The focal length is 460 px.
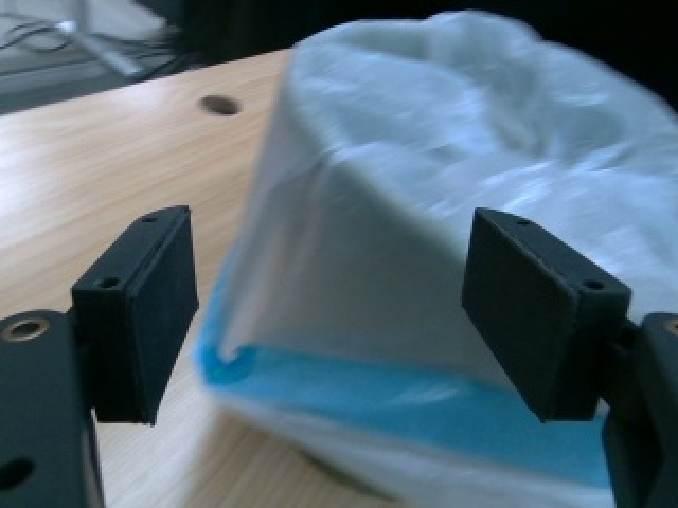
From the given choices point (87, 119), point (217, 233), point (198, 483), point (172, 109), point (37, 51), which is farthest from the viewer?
point (37, 51)

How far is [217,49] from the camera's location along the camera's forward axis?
184.7cm

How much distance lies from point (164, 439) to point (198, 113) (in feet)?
1.242

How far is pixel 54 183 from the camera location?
373 mm

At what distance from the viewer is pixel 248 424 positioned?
277mm

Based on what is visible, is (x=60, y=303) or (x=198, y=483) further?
(x=60, y=303)

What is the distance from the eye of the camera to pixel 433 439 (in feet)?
0.656

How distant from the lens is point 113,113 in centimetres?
46.9

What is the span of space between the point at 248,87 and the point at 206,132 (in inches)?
5.38

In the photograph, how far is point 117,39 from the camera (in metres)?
1.947

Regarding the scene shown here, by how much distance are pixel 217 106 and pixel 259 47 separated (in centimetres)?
126.9

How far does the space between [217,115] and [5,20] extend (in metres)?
1.945

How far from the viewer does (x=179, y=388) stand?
280 mm

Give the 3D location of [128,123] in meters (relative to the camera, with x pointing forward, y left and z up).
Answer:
(0.464, 0.221, 0.136)

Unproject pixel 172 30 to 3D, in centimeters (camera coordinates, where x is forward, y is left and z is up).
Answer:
(213.8, 79.8, 107.1)

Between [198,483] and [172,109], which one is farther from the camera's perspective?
[172,109]

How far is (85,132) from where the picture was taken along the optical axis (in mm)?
435

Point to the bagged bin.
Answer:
(450, 212)
